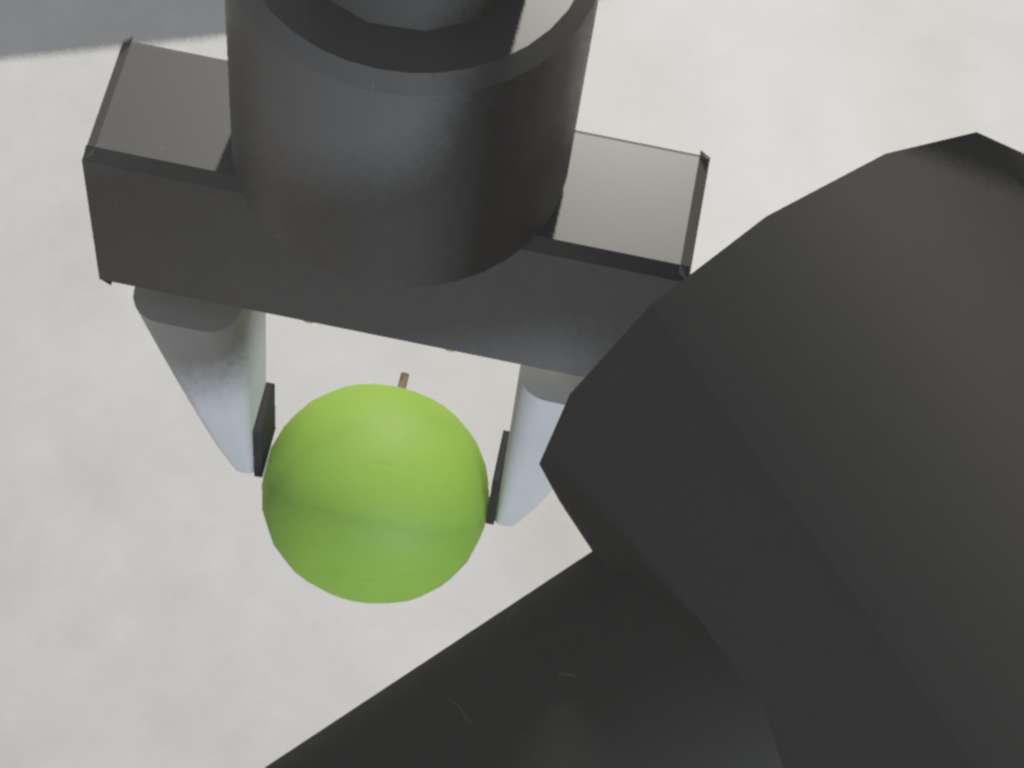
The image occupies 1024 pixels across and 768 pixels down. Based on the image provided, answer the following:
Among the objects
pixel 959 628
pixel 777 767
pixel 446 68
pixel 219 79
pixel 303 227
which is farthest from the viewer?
pixel 219 79

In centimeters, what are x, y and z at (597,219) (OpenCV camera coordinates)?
(1.8, -3.5, 48.3)

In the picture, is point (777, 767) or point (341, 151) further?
point (341, 151)

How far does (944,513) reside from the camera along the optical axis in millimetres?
340

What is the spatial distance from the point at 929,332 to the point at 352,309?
193mm

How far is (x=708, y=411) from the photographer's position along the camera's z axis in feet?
1.174

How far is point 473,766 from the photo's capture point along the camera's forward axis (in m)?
0.379

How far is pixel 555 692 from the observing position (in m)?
0.376

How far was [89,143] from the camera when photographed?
1.588 ft

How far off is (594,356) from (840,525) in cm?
17.3

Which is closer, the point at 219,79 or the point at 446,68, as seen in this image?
the point at 446,68

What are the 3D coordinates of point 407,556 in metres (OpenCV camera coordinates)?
(-0.028, 0.046, 0.595)

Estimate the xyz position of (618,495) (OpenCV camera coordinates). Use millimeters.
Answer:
(18, 19, 375)

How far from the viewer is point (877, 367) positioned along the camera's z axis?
1.143 ft

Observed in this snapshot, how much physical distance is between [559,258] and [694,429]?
0.127 meters

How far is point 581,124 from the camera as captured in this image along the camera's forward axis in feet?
3.551

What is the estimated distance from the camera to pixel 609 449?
14.64 inches

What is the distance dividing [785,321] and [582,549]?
63.7 cm

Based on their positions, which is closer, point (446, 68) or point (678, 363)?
point (678, 363)

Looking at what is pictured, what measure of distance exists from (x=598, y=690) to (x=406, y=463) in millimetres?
226

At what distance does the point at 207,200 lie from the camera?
48.7 centimetres

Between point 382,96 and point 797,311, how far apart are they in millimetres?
97

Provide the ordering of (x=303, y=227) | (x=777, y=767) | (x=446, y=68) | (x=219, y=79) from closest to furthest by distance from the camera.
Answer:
(x=777, y=767) < (x=446, y=68) < (x=303, y=227) < (x=219, y=79)
